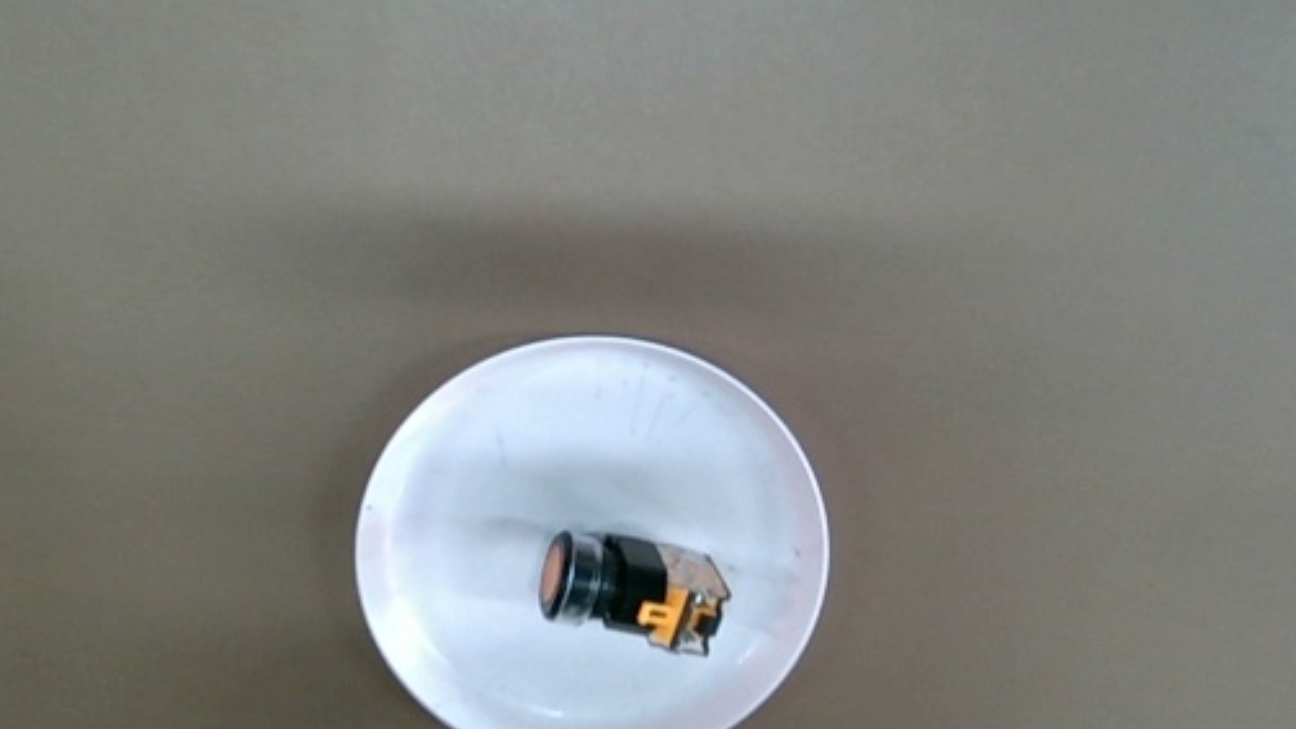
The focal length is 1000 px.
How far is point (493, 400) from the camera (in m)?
0.386
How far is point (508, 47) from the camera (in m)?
0.356
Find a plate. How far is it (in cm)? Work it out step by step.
Location: (588, 431)
Edge pixels: (356, 552), (828, 552)
Size in the image = 828 - 356 = 472 px
True size: about 18.6 cm
Depth = focal length * true size / size in the image = 1000 * 18.6 / 472 = 39.4 cm
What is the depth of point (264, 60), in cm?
35.6
